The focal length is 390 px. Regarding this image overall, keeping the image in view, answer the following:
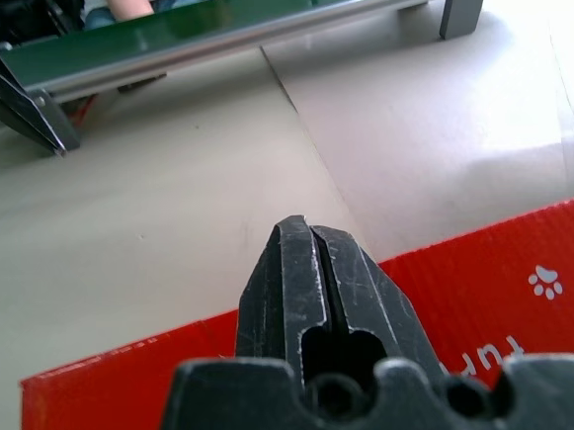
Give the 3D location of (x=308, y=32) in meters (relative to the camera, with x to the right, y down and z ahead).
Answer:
(0.019, -0.155, 0.331)

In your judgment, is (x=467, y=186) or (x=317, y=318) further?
(x=467, y=186)

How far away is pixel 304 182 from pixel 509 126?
18.0cm

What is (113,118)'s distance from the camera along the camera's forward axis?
40.2cm

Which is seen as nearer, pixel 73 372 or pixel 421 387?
pixel 421 387

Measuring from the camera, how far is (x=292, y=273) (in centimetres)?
7.2

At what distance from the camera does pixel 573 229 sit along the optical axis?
0.146 metres

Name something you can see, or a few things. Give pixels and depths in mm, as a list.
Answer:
- lid (524,277): 136 mm

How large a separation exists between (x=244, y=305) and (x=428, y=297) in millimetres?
90

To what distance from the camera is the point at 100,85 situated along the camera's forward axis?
12.51 inches

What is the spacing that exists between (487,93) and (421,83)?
0.061 meters

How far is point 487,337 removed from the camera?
13.0cm

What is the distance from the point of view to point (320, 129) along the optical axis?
0.358m

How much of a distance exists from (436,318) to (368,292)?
0.259 ft

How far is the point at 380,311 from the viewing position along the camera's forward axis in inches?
2.62

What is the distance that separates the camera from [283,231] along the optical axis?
0.083 meters

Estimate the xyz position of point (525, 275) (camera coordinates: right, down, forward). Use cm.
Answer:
(8.3, 2.1, 13.7)
